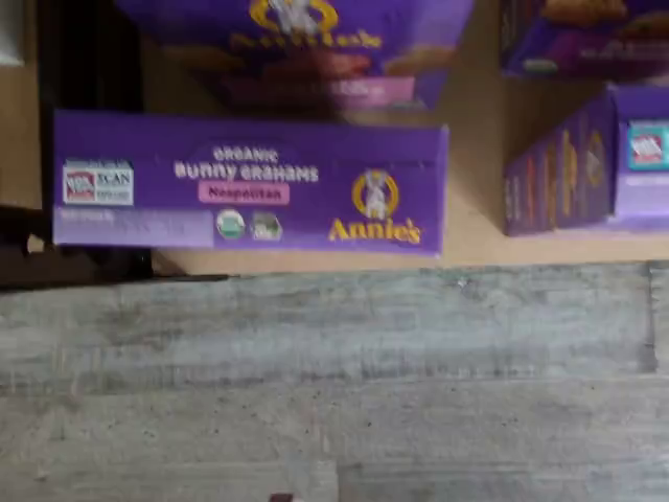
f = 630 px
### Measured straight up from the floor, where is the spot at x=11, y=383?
It's 0 mm up.

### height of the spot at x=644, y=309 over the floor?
Its height is 0 mm.

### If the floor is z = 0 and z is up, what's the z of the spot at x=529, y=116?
Its height is 76 mm.

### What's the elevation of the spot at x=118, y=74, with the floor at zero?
It's 113 mm up.

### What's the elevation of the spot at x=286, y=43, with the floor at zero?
It's 219 mm up.

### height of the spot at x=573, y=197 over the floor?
It's 225 mm up.

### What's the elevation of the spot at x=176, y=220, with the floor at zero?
It's 278 mm up.

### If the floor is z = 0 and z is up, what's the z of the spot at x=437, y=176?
Its height is 276 mm.

